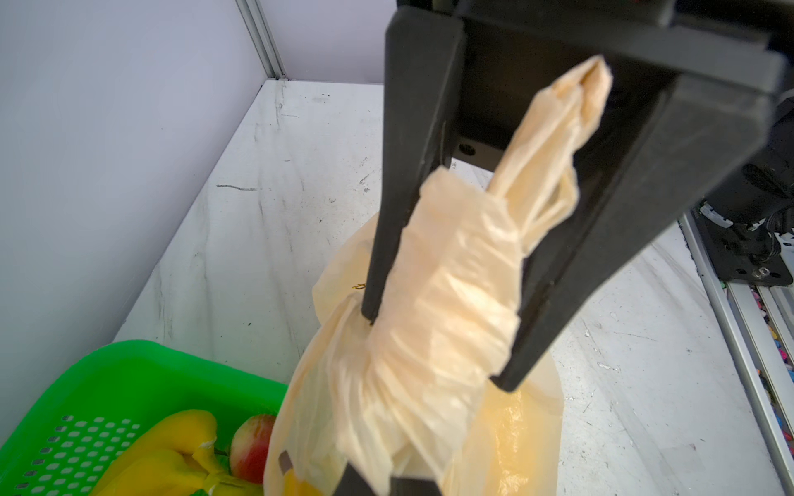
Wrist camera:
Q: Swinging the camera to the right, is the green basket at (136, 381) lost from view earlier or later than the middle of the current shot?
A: Earlier.
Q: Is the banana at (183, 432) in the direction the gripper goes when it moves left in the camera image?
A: Yes.
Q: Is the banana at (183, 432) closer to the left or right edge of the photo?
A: Left.
